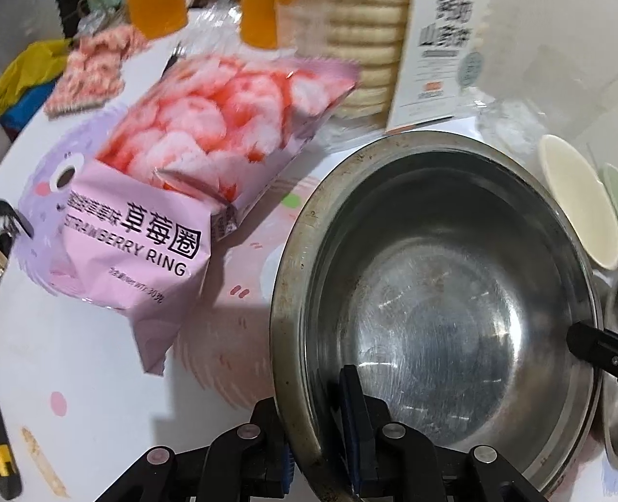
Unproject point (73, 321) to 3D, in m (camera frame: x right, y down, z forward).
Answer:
(-0.147, 0.036, 0.138)

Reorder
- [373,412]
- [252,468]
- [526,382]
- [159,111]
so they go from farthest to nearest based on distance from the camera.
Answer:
[526,382] → [159,111] → [373,412] → [252,468]

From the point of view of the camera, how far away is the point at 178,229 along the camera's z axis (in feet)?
0.343

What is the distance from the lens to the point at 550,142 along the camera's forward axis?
169 millimetres

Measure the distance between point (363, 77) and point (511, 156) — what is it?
15.4cm

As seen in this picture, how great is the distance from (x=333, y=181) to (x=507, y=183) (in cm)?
9.6

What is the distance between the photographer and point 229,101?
4.18 inches

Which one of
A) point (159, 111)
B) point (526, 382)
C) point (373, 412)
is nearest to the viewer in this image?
point (373, 412)

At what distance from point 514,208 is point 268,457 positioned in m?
0.161

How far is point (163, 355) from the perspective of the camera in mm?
104

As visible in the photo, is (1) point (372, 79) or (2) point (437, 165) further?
(1) point (372, 79)

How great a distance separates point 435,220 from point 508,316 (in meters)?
0.073

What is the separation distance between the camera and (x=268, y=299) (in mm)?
156

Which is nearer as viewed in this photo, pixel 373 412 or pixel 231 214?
pixel 373 412

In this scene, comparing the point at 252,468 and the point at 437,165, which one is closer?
the point at 252,468

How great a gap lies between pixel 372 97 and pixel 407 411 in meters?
0.188

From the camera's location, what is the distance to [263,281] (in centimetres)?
15.9

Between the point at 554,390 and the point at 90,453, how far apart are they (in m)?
0.277

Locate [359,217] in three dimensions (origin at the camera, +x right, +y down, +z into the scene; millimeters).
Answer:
(20, -14, 117)

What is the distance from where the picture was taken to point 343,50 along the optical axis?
5.87 inches

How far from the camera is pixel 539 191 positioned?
0.122 meters

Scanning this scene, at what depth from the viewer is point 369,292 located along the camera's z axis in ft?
0.451

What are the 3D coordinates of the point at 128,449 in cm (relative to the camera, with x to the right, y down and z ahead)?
(-10.4, 10.5, 11.7)
